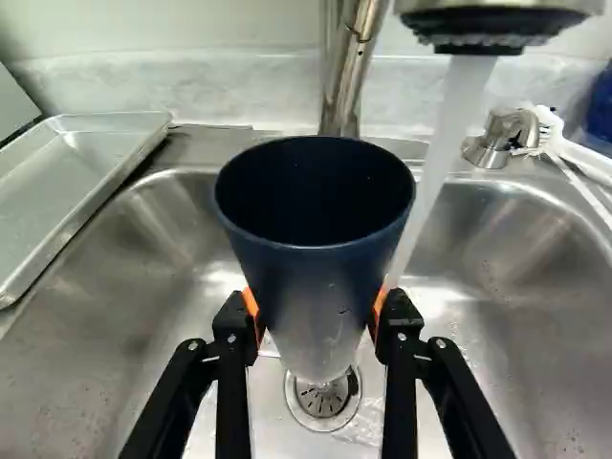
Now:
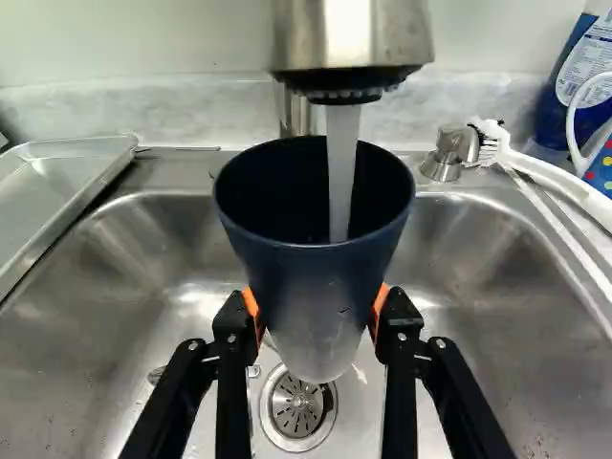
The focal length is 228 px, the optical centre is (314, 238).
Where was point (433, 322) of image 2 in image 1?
[462, 315]
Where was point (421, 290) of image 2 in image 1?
[452, 282]
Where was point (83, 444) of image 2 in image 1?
[116, 412]
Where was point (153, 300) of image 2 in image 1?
[183, 278]
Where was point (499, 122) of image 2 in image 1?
[551, 109]
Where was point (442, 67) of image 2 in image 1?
hidden
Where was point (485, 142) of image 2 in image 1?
[540, 129]
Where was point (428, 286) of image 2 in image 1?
[461, 278]
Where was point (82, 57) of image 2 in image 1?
[118, 27]
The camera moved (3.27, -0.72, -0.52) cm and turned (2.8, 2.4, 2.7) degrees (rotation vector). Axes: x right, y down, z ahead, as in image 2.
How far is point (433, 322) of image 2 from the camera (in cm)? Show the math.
In image 1: (462, 315)
Lens distortion: small
With the camera's turn undone = (462, 315) rotated by (-2.8, -2.4, -2.7) degrees = (455, 319)
Shift in x = 455 − 433 = 22 px
Pixels from centre = 455 − 314 = 141 px
Depth = (focal length × move right − pixels from centre × move ahead) ÷ shift = (228 × 3.27 − 141 × (-0.52)) ÷ 22 = (745.56 − (-73.32)) ÷ 22 = 818.88 ÷ 22 = 37.2 cm
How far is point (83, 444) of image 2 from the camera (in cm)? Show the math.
In image 1: (116, 412)
Lens distortion: too large to triangulate
Estimated depth ≈ 25.9 cm
